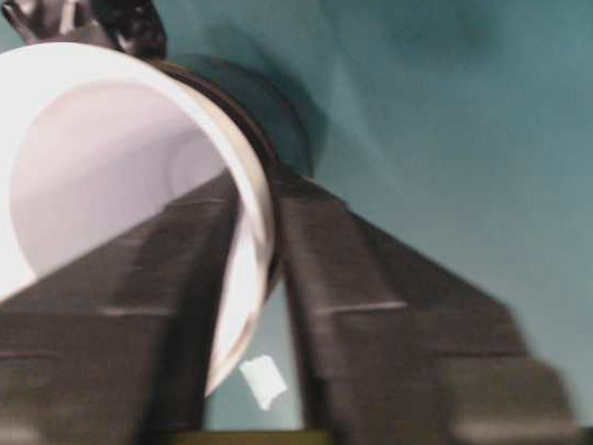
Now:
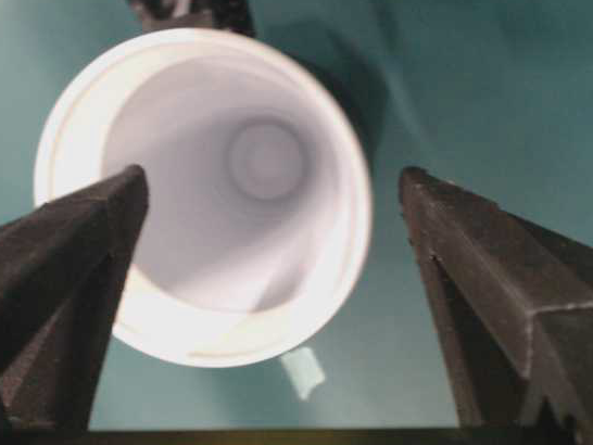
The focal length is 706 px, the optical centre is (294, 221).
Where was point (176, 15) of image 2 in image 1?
[63, 31]
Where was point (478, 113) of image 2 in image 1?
[427, 116]
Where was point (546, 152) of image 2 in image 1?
[499, 156]
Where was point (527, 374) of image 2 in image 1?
on the gripper
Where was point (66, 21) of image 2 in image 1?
out of view
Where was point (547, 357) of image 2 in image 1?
on the gripper
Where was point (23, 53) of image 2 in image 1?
out of view
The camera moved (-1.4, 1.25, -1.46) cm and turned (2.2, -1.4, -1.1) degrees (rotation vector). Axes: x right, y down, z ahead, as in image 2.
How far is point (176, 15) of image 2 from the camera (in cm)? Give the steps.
In image 1: (63, 31)
Lens distortion: small
Corrected for the turn = (63, 31) rotated by (-2.2, 1.4, 1.1) degrees = (87, 57)
Disparity in x = 87 - 176 = -89 px
Pixels from centre = 87 - 294 = -207 px
Depth = (focal length · move right - pixels from centre · move ahead) / disparity = (706 · (-1.4) - (-207) · (-1.46)) / (-89) = (-988.4 - 302.22) / (-89) = -1290.62 / (-89) = 14.5 cm
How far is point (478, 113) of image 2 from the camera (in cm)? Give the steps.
In image 1: (427, 116)
Lens distortion: small
Corrected for the turn = (427, 116) rotated by (-2.2, 1.4, 1.1) degrees = (446, 146)
Disparity in y = 146 - 113 = 33 px
Pixels from centre = 146 - 221 = -75 px
Depth = (focal length · move down - pixels from centre · move ahead) / disparity = (706 · 1.25 - (-75) · (-1.46)) / 33 = (882.5 - 109.5) / 33 = 773 / 33 = 23.4 cm
